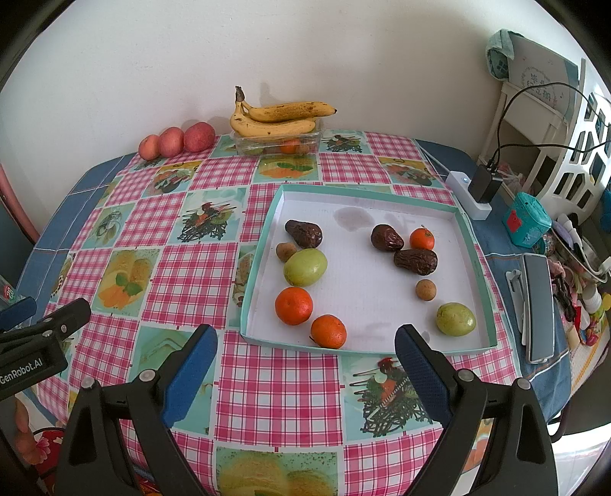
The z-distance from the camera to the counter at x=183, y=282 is 27.5 centimeters.
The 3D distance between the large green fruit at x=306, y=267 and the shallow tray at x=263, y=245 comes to 6.9 centimeters.
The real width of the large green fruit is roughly 4.9 centimeters.
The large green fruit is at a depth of 24.4 centimeters.
